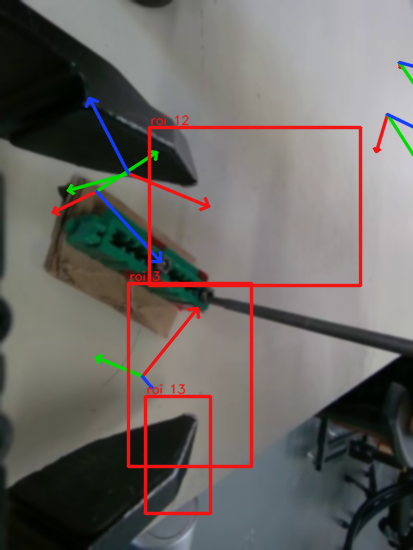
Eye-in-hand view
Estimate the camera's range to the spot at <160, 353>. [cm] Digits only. 11.8
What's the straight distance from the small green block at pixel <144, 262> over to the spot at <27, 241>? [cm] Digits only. 3.0
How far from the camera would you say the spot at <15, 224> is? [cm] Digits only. 8.1
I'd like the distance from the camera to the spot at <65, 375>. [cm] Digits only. 9.2
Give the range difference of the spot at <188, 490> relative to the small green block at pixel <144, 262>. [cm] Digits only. 3.7
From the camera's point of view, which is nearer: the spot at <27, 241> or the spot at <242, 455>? spot at <27, 241>
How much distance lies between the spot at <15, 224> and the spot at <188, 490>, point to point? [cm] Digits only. 11.7
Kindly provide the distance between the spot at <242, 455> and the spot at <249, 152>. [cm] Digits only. 14.2
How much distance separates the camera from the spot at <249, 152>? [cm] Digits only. 15.0
